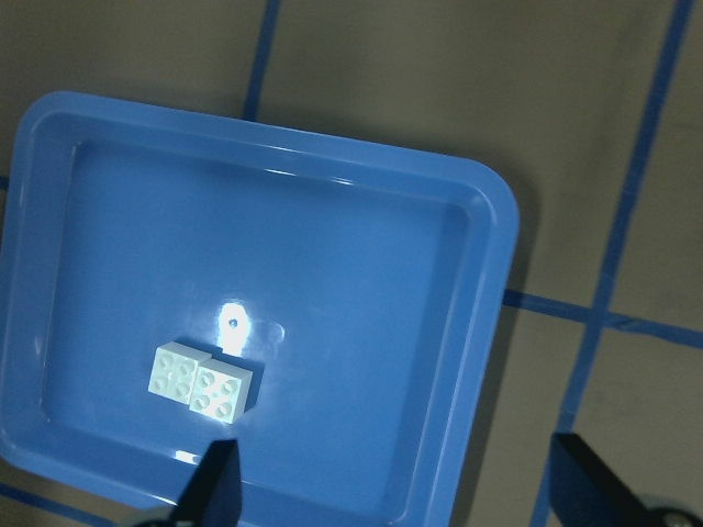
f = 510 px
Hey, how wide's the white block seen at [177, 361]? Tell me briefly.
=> Just about 1.2 inches.
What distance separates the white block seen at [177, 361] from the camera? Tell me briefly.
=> Close to 13.2 inches.
